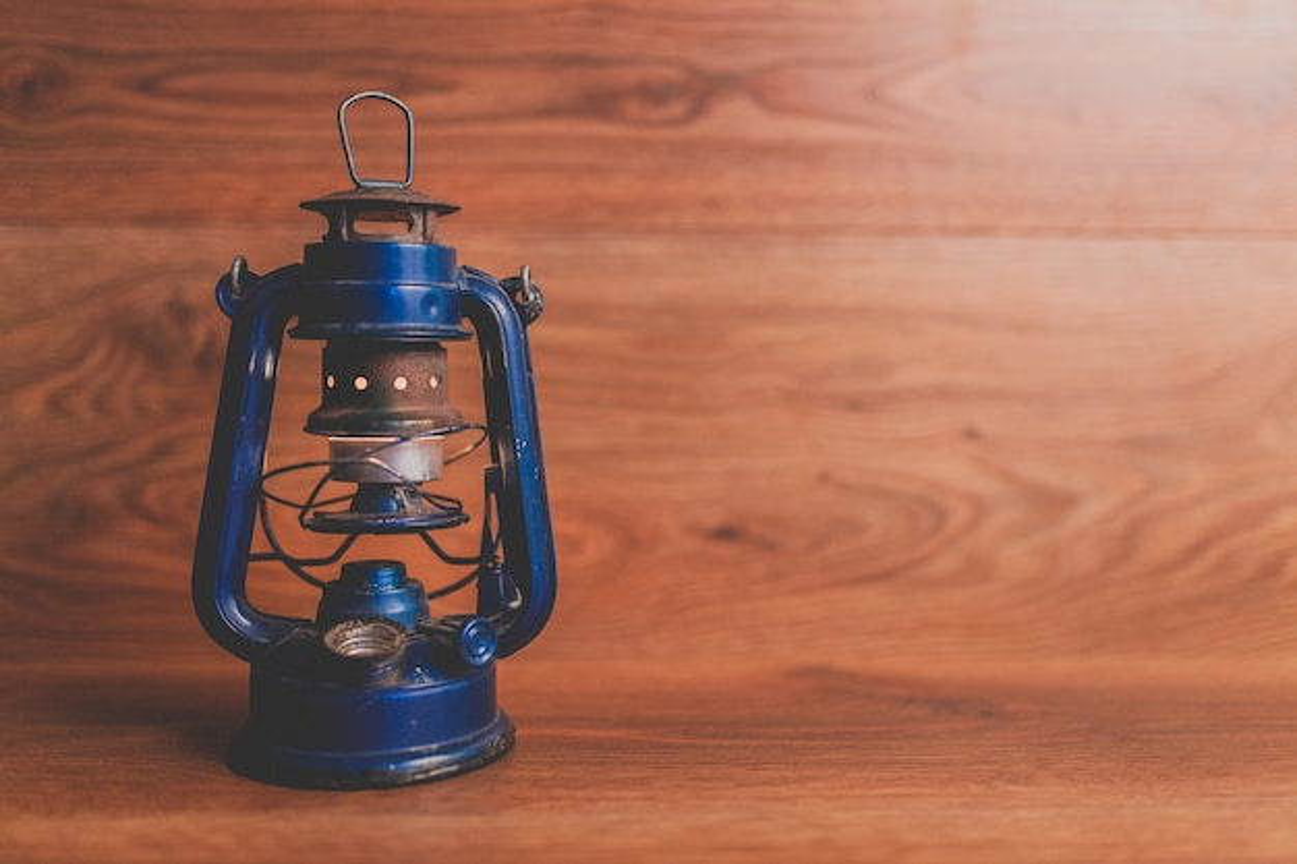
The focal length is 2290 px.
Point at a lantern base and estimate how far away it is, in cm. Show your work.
Position in the image: (367, 720)
Endpoints: (247, 722), (508, 720)
Span in the image = sqrt((508 - 247)^2 + (722 - 720)^2) = 261 px
Physical span ≈ 9.2 cm
Distance from the camera = focal length * physical span / span in the image = 2290 * 9.2 / 261 = 80.7 cm
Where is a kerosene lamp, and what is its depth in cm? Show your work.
Position in the image: (373, 490)
Endpoints: (367, 782), (386, 98)
Span in the image = sqrt((386 - 367)^2 + (782 - 98)^2) = 684 px
Physical span ≈ 24.7 cm
Distance from the camera = focal length * physical span / span in the image = 2290 * 24.7 / 684 = 82.7 cm
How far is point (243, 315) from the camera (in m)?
0.826
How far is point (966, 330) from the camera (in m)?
0.965
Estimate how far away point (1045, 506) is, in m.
0.972
